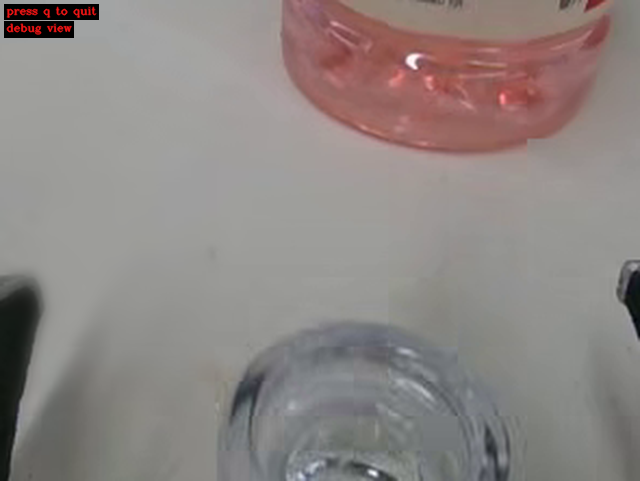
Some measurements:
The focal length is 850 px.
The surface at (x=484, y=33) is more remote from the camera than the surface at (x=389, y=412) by 2.8 centimetres.
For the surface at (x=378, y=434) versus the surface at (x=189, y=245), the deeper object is the surface at (x=189, y=245).
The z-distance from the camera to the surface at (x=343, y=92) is 15.2 centimetres.
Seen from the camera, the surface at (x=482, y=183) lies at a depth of 15.5 centimetres.
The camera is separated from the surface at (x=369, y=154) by 15.7 centimetres.
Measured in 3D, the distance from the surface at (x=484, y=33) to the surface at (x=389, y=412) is 6.5 centimetres.
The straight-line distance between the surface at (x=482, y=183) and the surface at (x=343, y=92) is 3.0 centimetres.
